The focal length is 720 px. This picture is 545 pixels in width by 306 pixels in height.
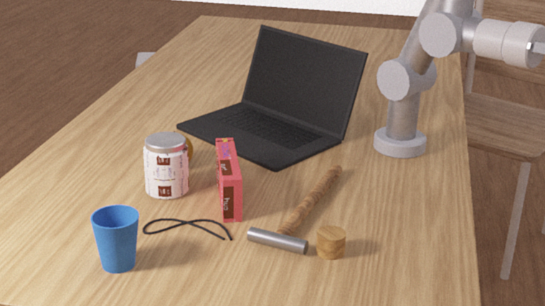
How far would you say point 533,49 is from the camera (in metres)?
1.33

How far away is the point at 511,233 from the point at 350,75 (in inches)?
38.01

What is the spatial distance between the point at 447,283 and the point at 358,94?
906 millimetres

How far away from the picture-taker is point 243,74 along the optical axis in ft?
7.11

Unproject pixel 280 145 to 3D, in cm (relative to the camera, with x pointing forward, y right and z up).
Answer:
(167.6, 1.8, 1.8)

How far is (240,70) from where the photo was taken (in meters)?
2.20

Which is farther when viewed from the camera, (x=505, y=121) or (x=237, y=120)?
(x=505, y=121)

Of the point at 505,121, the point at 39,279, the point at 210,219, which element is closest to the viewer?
the point at 39,279

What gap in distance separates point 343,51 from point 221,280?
0.74 metres

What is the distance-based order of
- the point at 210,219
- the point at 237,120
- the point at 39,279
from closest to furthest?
1. the point at 39,279
2. the point at 210,219
3. the point at 237,120

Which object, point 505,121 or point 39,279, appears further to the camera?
point 505,121

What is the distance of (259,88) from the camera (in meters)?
1.89

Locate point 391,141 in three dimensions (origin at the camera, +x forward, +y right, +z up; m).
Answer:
(1.653, 0.272, 0.026)

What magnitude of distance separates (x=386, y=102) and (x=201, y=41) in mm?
787

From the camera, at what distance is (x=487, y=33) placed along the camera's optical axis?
140.1cm

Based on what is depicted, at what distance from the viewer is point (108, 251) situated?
1184 mm

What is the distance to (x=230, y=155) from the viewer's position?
1.43 meters

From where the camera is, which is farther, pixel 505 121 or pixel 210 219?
pixel 505 121

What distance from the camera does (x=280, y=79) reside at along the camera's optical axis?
72.52 inches

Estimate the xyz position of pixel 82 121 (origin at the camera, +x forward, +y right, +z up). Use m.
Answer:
(1.810, -0.481, 0.080)

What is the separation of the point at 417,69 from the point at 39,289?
90.5cm

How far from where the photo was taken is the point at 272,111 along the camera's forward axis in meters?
1.86

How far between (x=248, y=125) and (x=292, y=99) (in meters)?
0.14
